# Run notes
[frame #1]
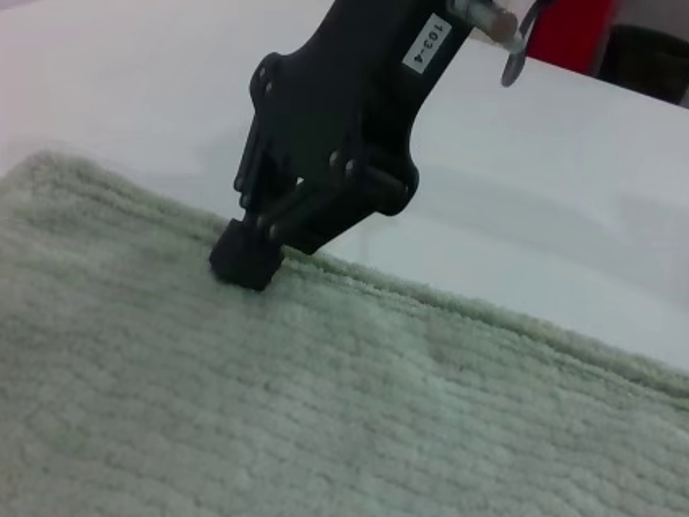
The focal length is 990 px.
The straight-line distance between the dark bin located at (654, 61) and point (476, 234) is 171 cm.
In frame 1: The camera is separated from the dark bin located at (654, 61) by 200 cm.
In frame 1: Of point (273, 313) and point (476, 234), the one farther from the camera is point (476, 234).
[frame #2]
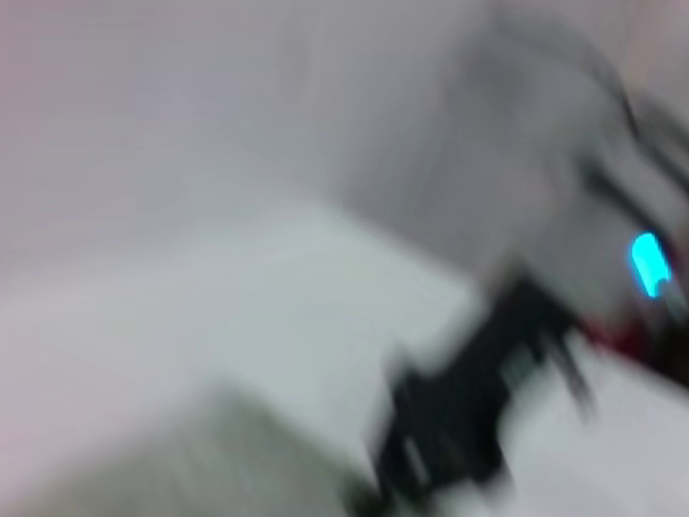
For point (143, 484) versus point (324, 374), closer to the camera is point (143, 484).
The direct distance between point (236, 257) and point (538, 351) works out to 34 cm.
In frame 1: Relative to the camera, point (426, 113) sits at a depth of 56 cm.
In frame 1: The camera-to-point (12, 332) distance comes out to 29 cm.
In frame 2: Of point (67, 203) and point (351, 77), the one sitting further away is point (351, 77).
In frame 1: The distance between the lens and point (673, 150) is 59 cm.
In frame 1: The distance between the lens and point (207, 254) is 35 cm.
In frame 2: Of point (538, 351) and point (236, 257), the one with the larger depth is point (236, 257).
